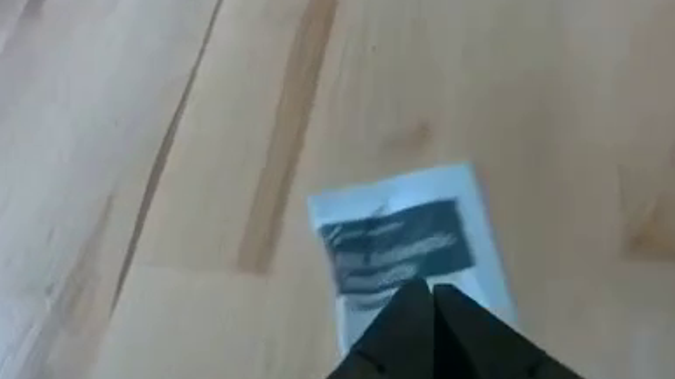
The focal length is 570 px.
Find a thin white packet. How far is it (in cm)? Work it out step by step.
Location: (403, 227)
Endpoints: (334, 279), (493, 243)
Size in the image = √((493 - 334)² + (279 - 243)²) = 163 px
Actual size ≈ 4.1 cm
Distance from the camera = focal length · actual size / size in the image = 570 · 4.1 / 163 = 14.3 cm
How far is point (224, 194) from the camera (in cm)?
16.5
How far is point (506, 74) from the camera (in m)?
0.163
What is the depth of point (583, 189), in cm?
14.3
